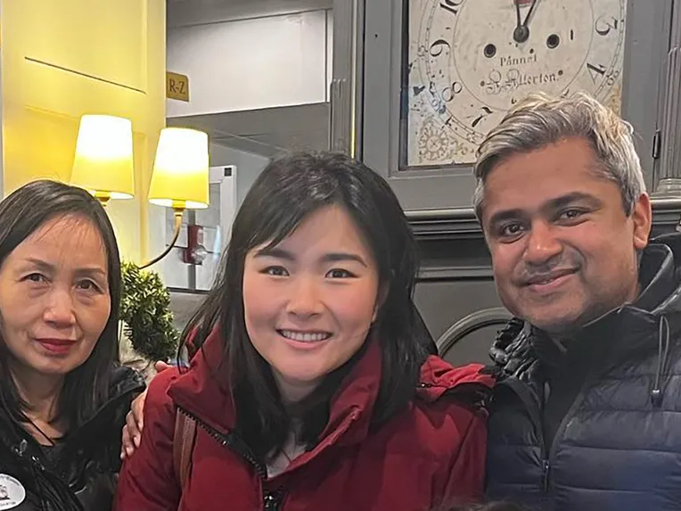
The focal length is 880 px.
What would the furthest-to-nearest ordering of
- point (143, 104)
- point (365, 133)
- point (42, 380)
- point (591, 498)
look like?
point (143, 104) → point (365, 133) → point (42, 380) → point (591, 498)

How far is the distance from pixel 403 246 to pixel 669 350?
367 millimetres

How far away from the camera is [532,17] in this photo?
5.01ft

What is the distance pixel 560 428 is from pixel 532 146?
0.35 m

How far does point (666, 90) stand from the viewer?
1.40 metres

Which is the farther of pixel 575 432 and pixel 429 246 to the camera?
pixel 429 246

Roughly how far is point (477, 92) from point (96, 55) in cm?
166

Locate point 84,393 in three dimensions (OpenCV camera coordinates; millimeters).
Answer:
(-412, 222, 1405)

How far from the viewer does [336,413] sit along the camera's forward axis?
1136 millimetres

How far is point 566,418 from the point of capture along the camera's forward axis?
1101 mm

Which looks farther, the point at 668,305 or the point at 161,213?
the point at 161,213

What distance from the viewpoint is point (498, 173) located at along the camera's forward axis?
1.12 metres

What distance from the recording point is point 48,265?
1306 mm

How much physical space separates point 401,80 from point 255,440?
29.4 inches

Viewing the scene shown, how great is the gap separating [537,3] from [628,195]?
56 centimetres

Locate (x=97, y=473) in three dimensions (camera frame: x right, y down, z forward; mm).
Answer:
(-381, 342, 1371)

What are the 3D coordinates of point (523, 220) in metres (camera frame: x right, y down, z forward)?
(0.23, -0.04, 1.11)

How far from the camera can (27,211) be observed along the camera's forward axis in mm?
1329

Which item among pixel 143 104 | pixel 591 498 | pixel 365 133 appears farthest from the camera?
pixel 143 104

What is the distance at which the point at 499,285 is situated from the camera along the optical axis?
115 centimetres

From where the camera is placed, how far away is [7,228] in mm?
1315

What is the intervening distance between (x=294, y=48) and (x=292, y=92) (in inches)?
6.6

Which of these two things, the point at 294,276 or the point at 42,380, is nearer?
the point at 294,276
